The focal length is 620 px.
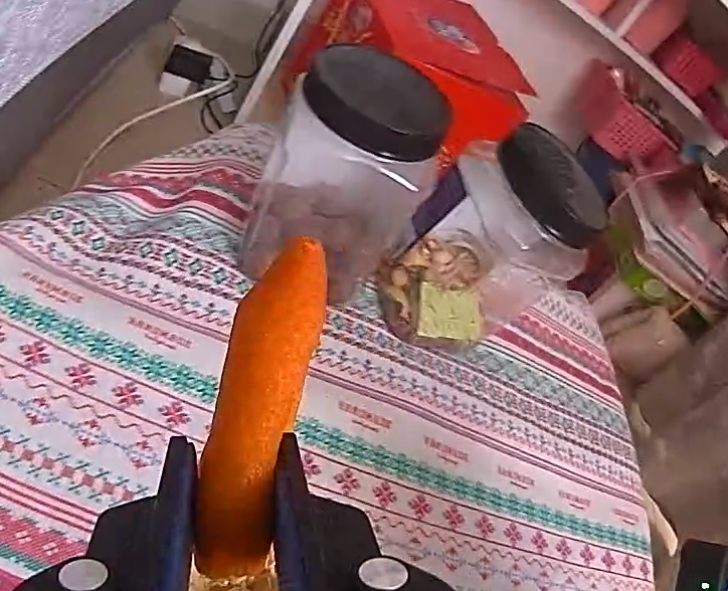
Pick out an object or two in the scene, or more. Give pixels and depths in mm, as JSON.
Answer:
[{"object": "orange peel", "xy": [261, 390], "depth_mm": 108}]

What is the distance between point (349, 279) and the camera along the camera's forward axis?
428mm

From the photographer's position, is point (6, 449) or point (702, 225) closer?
point (6, 449)

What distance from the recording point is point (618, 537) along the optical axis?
47.9 cm

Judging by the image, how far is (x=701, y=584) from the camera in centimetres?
23.7

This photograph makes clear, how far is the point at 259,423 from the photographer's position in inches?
4.19

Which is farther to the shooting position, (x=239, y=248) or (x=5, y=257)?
(x=239, y=248)

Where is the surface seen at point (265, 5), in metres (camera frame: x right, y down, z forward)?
(-0.170, -0.567, 1.105)

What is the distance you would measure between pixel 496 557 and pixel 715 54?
1081 millimetres

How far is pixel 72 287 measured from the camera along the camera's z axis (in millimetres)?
344

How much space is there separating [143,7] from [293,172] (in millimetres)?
609

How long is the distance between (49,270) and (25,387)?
0.291 feet

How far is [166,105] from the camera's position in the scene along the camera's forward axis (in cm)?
87.9

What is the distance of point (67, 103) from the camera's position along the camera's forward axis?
2.286ft

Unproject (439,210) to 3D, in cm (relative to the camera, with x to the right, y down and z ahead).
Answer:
(5.4, -5.9, 43.0)

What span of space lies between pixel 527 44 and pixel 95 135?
858 millimetres

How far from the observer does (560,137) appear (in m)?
1.31
